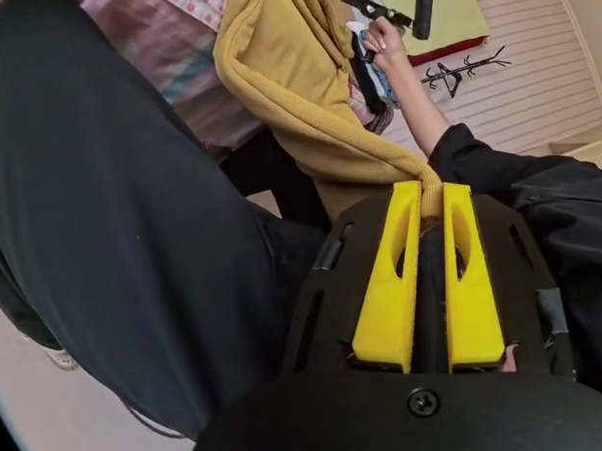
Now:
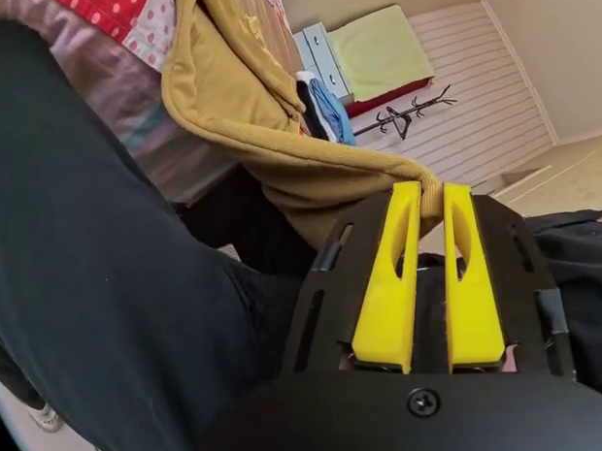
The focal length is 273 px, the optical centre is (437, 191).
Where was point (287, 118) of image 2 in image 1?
[336, 69]
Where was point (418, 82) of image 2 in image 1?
[472, 41]
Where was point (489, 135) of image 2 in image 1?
[541, 102]
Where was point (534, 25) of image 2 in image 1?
out of view
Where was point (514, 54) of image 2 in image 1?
[573, 21]
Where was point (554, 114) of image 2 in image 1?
out of view
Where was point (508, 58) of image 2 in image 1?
[567, 24]
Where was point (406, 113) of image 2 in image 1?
[457, 71]
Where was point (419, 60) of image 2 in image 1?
[475, 18]
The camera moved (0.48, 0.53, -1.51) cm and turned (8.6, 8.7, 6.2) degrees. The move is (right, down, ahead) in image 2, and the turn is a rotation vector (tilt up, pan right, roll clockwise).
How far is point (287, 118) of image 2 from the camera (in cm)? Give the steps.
Match in image 1: (336, 69)
Lens distortion: too large to triangulate
Depth ≈ 59.9 cm
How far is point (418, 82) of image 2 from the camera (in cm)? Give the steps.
Match in image 1: (472, 41)
Lens distortion: too large to triangulate
Depth ≈ 291.0 cm
